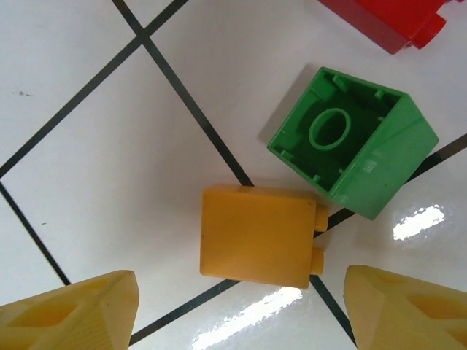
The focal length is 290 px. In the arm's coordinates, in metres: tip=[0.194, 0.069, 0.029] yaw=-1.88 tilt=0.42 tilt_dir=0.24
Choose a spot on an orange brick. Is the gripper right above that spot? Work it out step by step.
Orange brick: at (255, 238)
Going straight down, the gripper lands at: (244, 274)
Error right in the image: about 0.004 m
Error up in the image: about 0.013 m
Image right, in the arm's axes = (cos(yaw), sin(yaw)) = (cos(-1.88), sin(-1.88)) = (-0.304, -0.953)
Image up, in the arm's axes = (-sin(yaw), cos(yaw)) = (0.953, -0.304)
Move = error right * image right + error up * image up = 0.004 * (-0.304, -0.953) + 0.013 * (0.953, -0.304) = (0.011, -0.008) m
Target = tip + move = (0.194, 0.069) + (0.011, -0.008) = (0.205, 0.061) m
Length of the move = sqrt(0.011^2 + (-0.008)^2) = 0.014 m
Lined up (within 0.02 m)? 0.014 < 0.02, so yes
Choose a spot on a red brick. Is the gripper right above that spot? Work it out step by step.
Red brick: at (383, 22)
Going straight down, the gripper lands at: (244, 274)
Error right in the image: about 0.042 m
Error up in the image: about 0.079 m
Image right, in the arm's axes = (cos(yaw), sin(yaw)) = (cos(-1.88), sin(-1.88)) = (-0.304, -0.953)
Image up, in the arm's axes = (-sin(yaw), cos(yaw)) = (0.953, -0.304)
Move = error right * image right + error up * image up = 0.042 * (-0.304, -0.953) + 0.079 * (0.953, -0.304) = (0.063, -0.064) m
Target = tip + move = (0.194, 0.069) + (0.063, -0.064) = (0.257, 0.005) m
Length of the move = sqrt(0.063^2 + (-0.064)^2) = 0.090 m
Lined up (within 0.02 m)? 0.090 >= 0.02, so no
